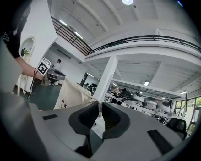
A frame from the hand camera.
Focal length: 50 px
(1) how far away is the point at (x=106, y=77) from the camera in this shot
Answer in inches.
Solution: 51.9 in.
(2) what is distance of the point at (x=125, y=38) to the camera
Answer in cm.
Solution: 172.6 cm.
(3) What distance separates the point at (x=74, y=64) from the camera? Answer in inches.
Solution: 149.4 in.
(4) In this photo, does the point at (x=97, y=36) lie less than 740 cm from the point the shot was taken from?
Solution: Yes.
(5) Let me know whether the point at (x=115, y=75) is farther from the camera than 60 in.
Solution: Yes.
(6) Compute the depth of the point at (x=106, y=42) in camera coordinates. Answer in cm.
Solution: 430.8 cm.
